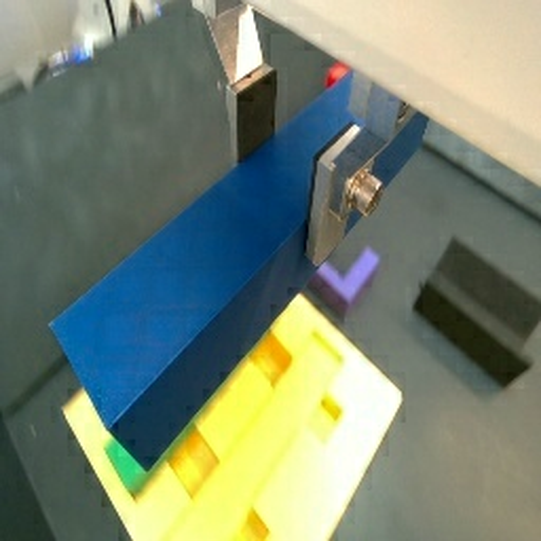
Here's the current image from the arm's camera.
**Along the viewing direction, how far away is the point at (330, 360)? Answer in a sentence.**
The point at (330, 360) sits about 13.4in away.

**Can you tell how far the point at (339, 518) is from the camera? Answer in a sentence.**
Its depth is about 12.4in.

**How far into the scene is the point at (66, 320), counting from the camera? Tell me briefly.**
Estimated at 4.0in.

